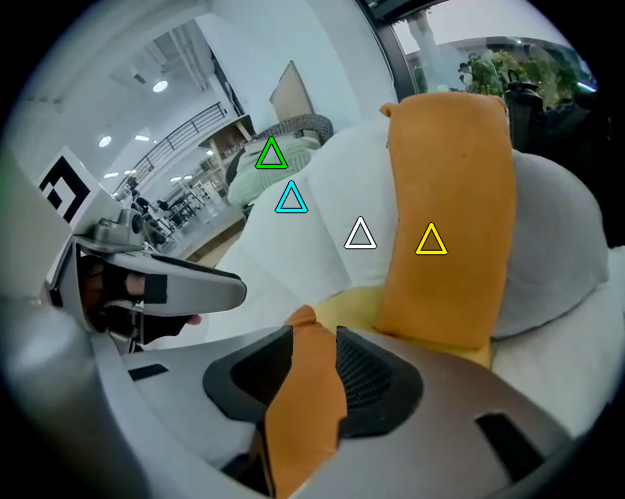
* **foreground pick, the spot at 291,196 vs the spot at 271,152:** the spot at 291,196
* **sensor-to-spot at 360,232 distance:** 31cm
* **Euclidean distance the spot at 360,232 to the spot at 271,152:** 41cm
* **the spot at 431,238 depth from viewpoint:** 14cm
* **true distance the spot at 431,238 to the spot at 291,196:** 31cm
